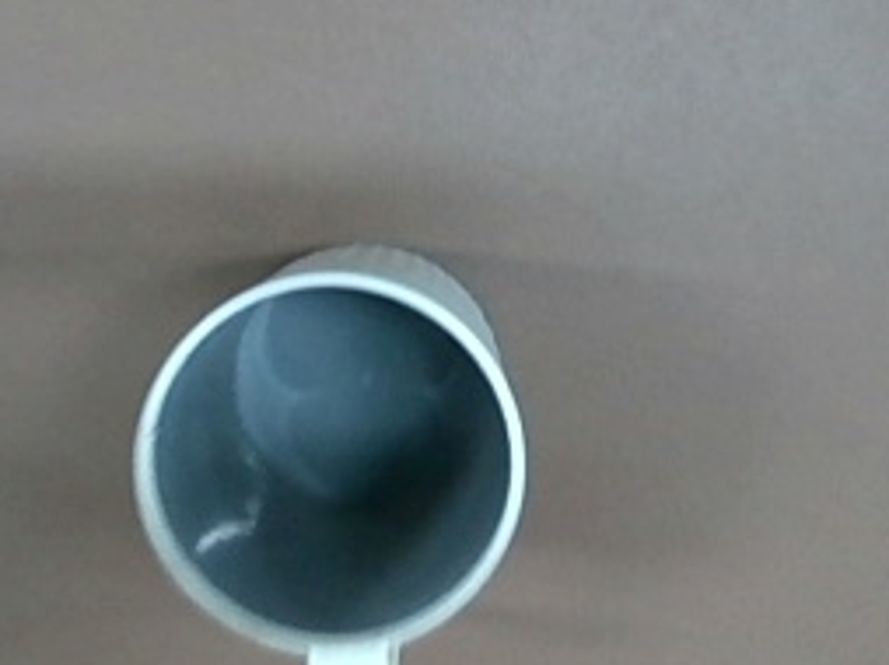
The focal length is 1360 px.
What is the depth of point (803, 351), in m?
0.376
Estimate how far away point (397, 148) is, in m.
0.370
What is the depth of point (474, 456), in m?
0.369
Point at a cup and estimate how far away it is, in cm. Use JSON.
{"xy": [330, 463], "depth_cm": 37.7}
